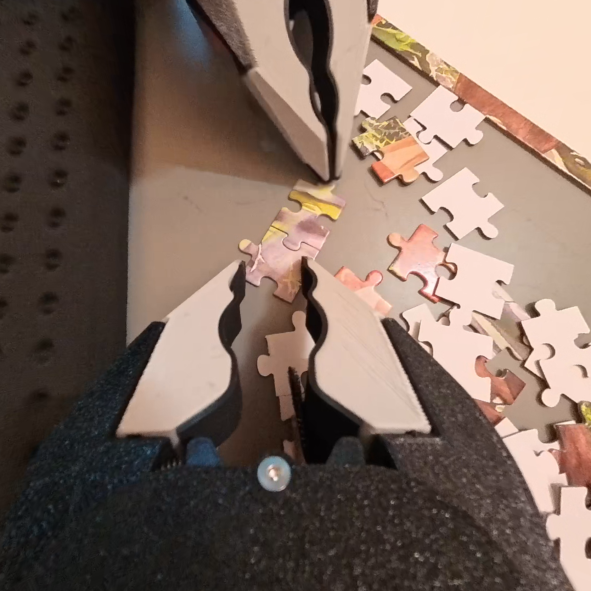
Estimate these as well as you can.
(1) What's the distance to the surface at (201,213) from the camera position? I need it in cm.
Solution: 15.9 centimetres.
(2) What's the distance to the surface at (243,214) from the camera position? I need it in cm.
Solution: 16.0 centimetres.
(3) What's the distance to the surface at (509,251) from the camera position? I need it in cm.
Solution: 16.4 centimetres.
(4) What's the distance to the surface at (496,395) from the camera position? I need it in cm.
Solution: 14.7 centimetres.
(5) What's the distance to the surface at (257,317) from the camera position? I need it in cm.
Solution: 14.9 centimetres.
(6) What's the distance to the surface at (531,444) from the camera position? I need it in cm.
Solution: 14.3 centimetres.
